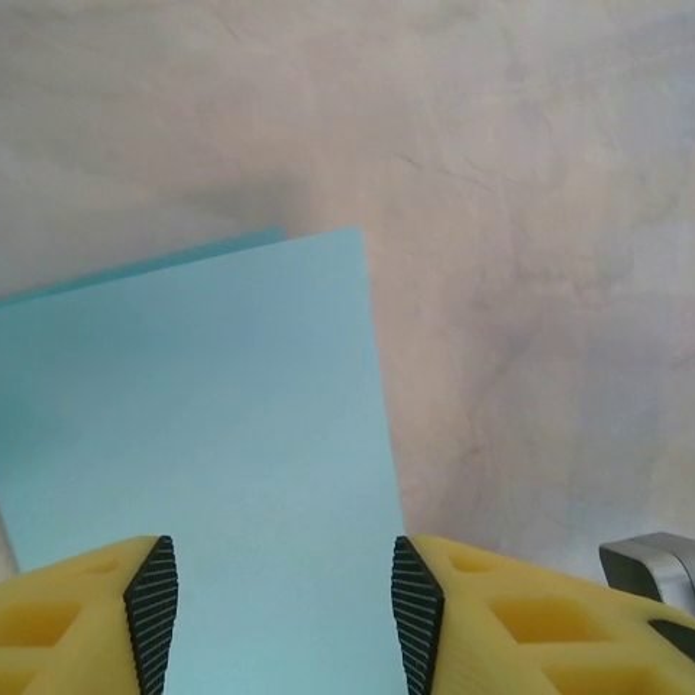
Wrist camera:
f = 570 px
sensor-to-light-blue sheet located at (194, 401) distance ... 0.142 meters
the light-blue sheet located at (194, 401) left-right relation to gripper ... Left
